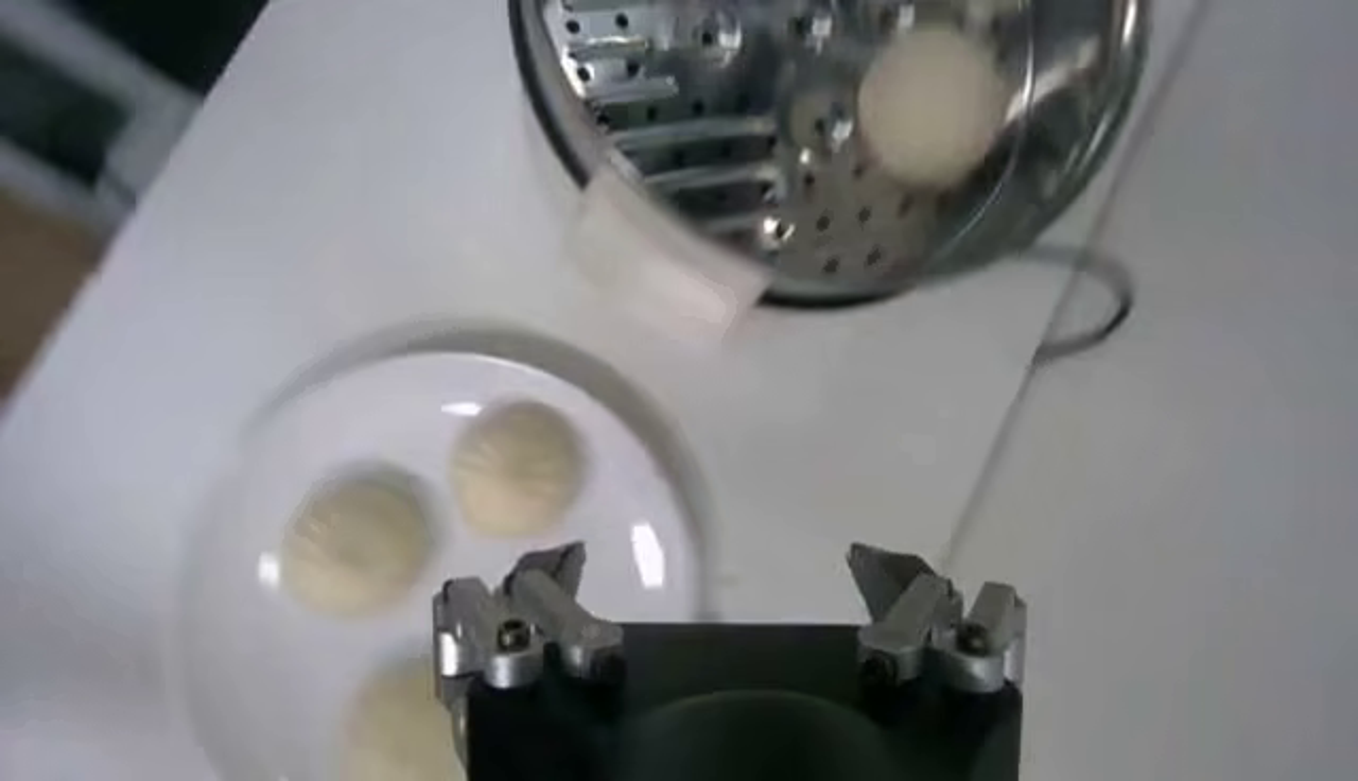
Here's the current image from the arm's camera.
The plate is at a depth of 410 millimeters.
The real-world width of the baozi is close to 78 millimeters.
